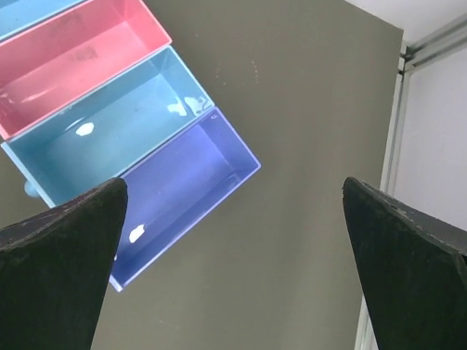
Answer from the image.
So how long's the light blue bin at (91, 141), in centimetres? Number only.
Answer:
17
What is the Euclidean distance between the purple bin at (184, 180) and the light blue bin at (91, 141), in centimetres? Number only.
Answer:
10
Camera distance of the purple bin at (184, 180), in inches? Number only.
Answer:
16
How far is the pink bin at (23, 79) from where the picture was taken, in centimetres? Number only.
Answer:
36
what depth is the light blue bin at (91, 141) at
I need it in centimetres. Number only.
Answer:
37
